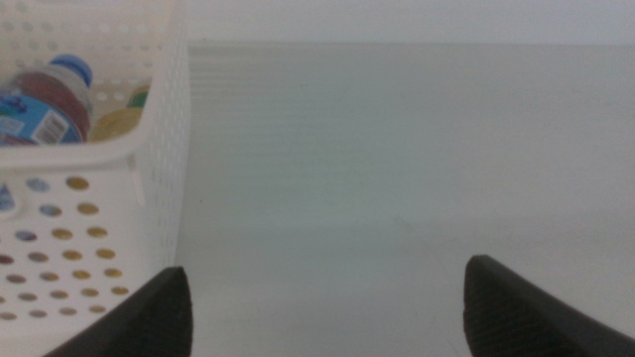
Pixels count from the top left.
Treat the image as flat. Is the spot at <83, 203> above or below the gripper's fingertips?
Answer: above
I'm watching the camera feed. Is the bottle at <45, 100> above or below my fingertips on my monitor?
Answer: above
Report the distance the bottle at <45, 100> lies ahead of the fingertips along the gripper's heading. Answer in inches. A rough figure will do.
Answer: 8
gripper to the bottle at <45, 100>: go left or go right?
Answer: left
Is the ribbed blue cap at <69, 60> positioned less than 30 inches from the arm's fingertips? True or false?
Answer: true
